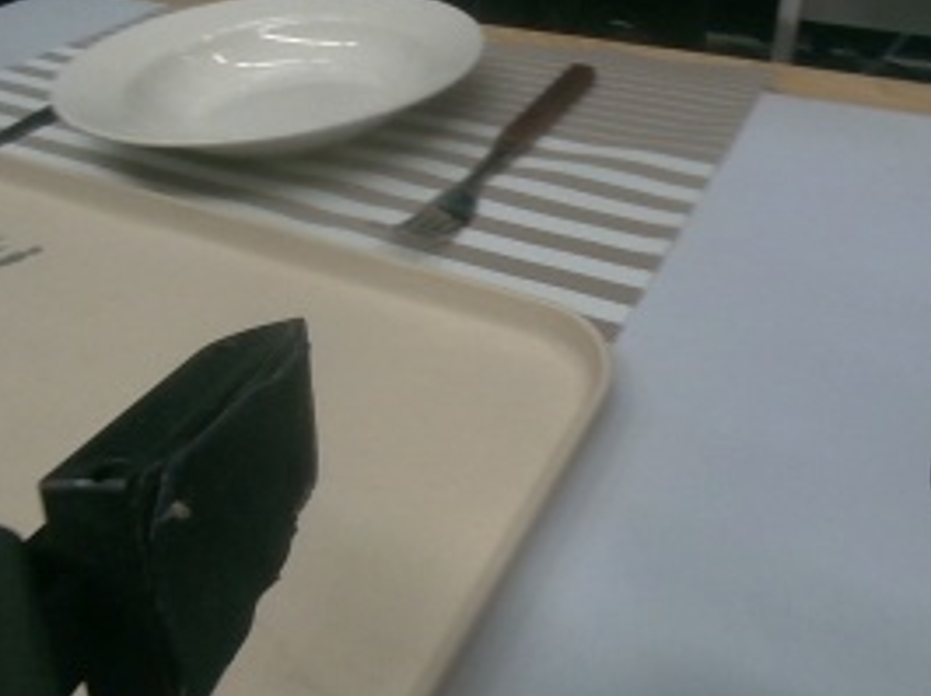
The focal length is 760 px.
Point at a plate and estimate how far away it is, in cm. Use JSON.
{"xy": [267, 71], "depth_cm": 44.2}
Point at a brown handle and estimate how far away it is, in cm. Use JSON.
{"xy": [572, 85], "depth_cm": 41.2}
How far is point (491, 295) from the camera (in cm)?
26.4
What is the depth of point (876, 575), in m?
0.19
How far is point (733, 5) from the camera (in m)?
2.06
